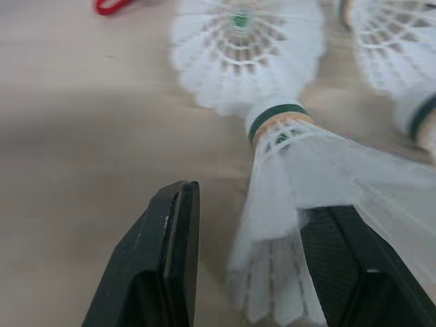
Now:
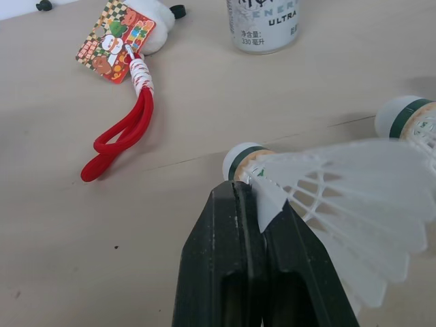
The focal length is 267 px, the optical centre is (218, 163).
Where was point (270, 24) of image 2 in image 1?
out of view
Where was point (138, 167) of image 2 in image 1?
[141, 16]
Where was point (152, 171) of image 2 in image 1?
[151, 19]
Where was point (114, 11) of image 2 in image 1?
out of view
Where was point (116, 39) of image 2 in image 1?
out of view
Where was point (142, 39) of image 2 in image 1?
out of view
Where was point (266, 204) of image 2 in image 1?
moved
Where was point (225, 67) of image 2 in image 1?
out of view
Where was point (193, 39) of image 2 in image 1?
out of view
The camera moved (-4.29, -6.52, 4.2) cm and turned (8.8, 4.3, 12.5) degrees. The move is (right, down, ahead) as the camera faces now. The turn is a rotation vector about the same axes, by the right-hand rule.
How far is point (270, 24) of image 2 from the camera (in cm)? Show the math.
Match in image 1: out of view, so can't triangulate
Estimated depth ≈ 19.9 cm
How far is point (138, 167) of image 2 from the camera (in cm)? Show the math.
Match in image 1: (141, 16)
Lens distortion: small
With the camera's turn undone = (141, 16) rotated by (-8.8, -4.3, -12.5) degrees = (100, 83)
Parallax in y = 83 - 167 = -84 px
Pixels from centre = 83 - 163 = -80 px
Depth = (focal length · move down - pixels from centre · move ahead) / parallax = (267 · (-6.52) - (-80) · 4.2) / (-84) = (-1740.84 - (-336)) / (-84) = -1404.84 / (-84) = 16.7 cm
